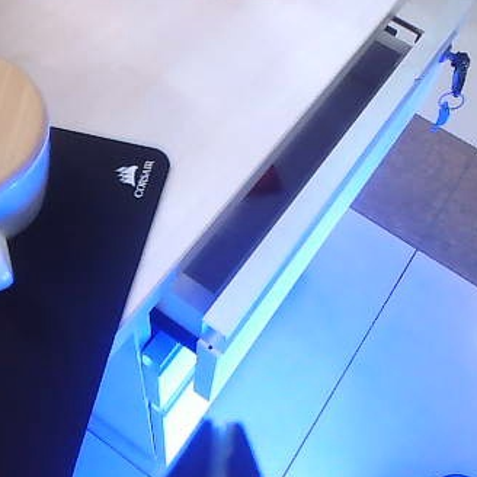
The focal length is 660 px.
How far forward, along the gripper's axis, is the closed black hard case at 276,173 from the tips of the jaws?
I can't find the closed black hard case in this picture.
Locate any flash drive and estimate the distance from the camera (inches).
This photo doesn't show any flash drive.
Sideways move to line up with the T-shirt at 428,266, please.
No T-shirt in view, so I can't say.
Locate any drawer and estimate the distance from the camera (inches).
310,213, 17.5 inches
